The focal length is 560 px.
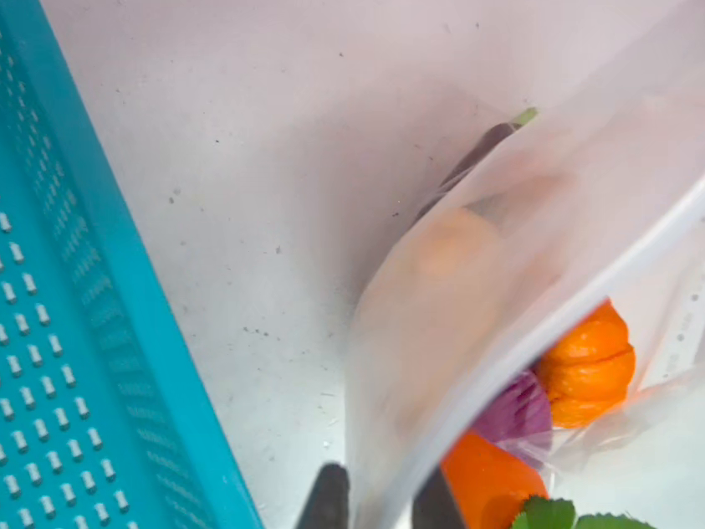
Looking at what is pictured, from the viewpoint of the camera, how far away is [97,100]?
0.978 ft

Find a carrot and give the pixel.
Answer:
(492, 485)

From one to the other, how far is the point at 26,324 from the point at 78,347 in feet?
0.084

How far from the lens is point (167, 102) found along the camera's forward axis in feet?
1.014

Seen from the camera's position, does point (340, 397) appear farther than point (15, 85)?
Yes

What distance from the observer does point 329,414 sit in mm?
328

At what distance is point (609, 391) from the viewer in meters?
0.305

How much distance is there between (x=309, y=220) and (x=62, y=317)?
0.133m

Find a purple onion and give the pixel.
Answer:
(518, 416)

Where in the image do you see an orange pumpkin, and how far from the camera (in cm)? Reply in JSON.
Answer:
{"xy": [588, 364], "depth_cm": 29.9}

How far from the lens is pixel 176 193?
1.010 feet

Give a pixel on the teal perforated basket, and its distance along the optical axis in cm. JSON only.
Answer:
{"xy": [10, 34], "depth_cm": 19.1}

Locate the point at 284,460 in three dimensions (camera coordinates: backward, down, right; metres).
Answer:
(-0.318, 0.095, -0.035)

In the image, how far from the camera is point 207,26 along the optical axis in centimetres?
31.9

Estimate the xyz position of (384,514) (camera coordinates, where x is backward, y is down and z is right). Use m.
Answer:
(-0.088, 0.033, 0.005)

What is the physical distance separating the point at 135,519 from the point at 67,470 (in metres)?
0.039

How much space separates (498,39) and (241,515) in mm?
323

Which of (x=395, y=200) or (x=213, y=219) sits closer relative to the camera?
(x=213, y=219)

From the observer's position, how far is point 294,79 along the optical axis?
1.093 feet

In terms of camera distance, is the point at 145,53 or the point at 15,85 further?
the point at 145,53

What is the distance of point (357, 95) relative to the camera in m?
0.346
